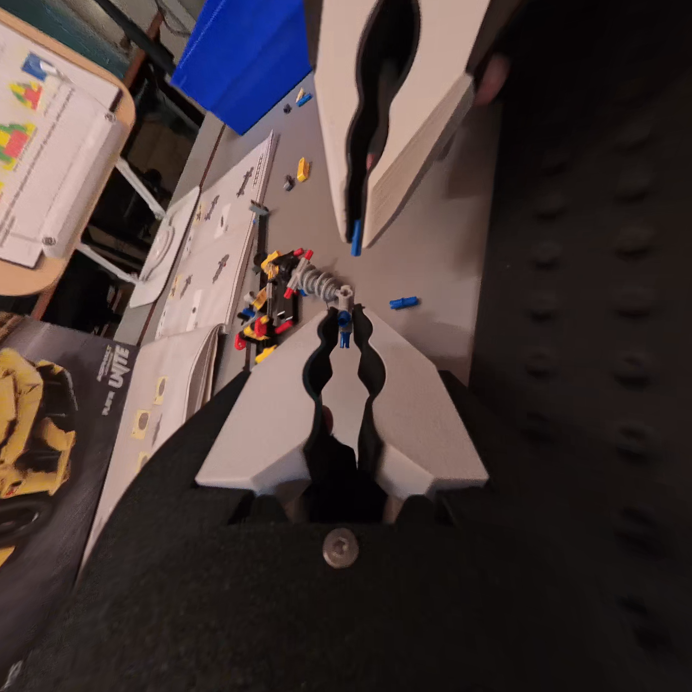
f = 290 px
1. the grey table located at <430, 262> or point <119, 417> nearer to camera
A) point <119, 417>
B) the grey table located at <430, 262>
B
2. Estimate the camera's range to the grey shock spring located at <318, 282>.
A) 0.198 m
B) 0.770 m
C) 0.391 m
A
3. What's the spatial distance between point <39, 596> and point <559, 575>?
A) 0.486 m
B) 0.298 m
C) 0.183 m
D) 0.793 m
A
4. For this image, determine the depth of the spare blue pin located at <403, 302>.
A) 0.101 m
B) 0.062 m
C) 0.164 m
C
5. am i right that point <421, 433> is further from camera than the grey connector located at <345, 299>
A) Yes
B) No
B
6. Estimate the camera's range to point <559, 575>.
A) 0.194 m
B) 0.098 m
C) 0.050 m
C
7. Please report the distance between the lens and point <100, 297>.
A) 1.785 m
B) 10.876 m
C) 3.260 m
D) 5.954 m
A
